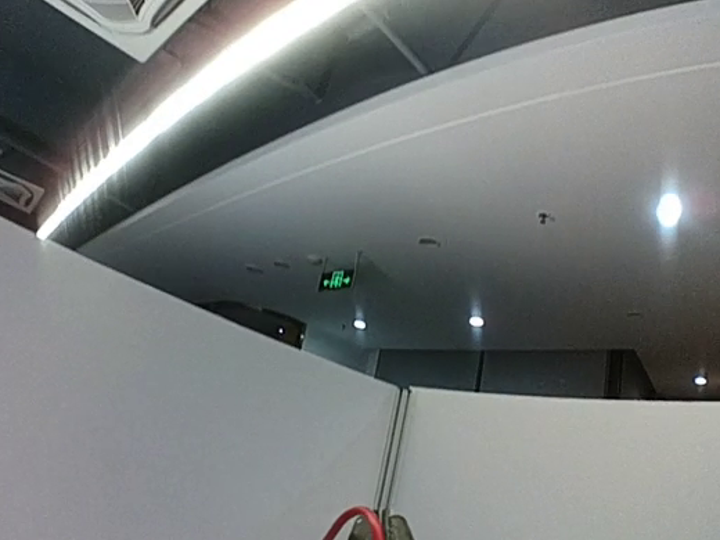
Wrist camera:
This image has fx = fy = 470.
(1) Please tell me the depth of pixel (572, 248) as seen from the camera. (Unit: meters) Format: JSON
Solution: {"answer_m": 2.21}
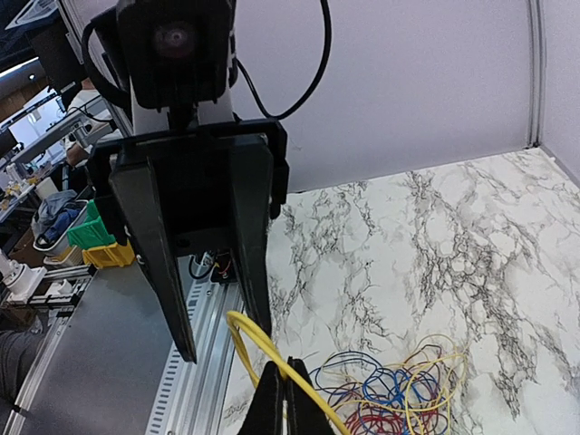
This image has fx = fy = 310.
(2) Please tell me the depth of pixel (453, 405) as seen from the camera. (Unit: meters) Format: JSON
Solution: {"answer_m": 0.29}
